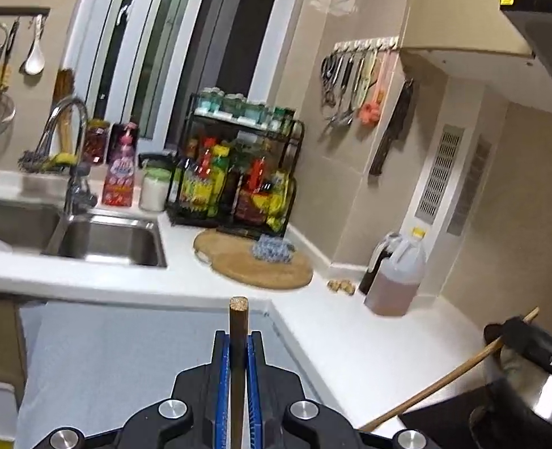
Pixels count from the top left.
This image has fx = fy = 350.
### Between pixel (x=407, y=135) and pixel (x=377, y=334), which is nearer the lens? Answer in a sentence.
Checking pixel (x=377, y=334) against pixel (x=407, y=135), the one with less depth is pixel (x=377, y=334).

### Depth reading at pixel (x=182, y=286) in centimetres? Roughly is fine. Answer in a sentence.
The camera sees pixel (x=182, y=286) at a depth of 75 centimetres.

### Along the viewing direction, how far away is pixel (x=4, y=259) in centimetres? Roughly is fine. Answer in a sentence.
The range from the camera to pixel (x=4, y=259) is 59 centimetres.

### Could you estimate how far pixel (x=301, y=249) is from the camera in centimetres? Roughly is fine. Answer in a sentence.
The camera sees pixel (x=301, y=249) at a depth of 114 centimetres.

